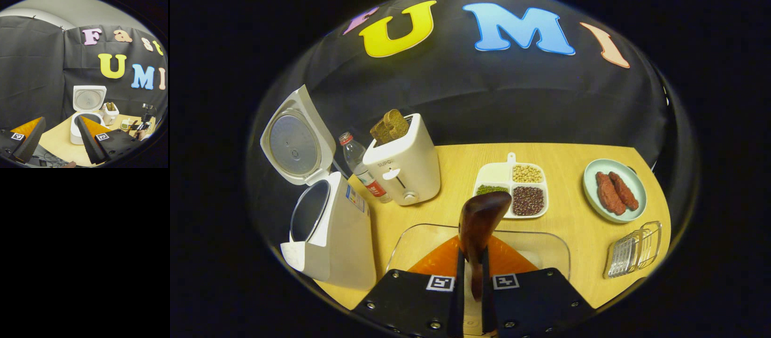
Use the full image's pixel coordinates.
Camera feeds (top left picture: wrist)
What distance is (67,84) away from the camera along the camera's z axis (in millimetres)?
1151

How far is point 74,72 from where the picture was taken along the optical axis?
1.074 m

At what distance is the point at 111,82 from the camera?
90.4 cm

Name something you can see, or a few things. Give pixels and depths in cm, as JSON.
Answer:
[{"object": "rice cooker", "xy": [76, 133], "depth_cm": 34.8}]

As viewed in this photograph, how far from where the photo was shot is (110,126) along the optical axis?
1.951 feet

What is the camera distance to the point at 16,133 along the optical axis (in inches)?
1.73

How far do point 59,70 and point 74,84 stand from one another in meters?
0.326

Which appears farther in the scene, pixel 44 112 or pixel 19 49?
pixel 44 112

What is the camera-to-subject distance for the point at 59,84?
1.048m

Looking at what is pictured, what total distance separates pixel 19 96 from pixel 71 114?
0.935 m

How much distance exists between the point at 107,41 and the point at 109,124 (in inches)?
43.61

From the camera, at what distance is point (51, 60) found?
34.62 inches

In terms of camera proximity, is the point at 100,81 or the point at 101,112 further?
the point at 100,81

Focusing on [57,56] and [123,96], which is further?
[57,56]

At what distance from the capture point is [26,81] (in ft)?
1.931

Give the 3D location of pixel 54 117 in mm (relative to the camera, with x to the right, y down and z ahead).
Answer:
(-434, 608, 1015)

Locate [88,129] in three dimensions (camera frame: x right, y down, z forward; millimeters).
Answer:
(12, 75, 91)

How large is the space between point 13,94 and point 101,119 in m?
0.835
